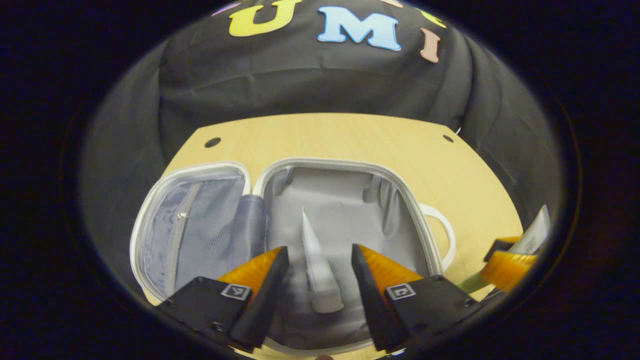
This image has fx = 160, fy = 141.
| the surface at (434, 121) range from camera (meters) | 0.80 |
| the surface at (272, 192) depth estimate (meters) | 0.28 |
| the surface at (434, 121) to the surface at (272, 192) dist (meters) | 1.13 |
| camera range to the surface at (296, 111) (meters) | 0.74 |
